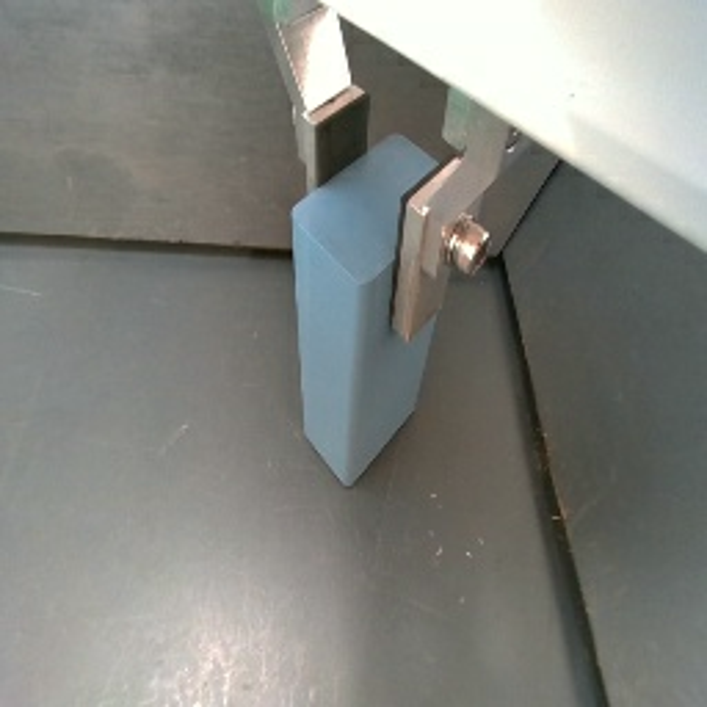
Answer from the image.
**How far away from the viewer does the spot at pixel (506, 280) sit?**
Maybe 265 millimeters.

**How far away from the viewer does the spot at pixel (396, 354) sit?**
Maybe 164 millimeters.

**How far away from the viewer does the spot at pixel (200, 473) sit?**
Maybe 199 millimeters.

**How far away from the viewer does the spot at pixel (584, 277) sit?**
Maybe 218 millimeters.

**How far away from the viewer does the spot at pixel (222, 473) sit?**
Maybe 200 millimeters.

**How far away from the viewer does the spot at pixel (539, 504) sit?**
Maybe 200 millimeters.

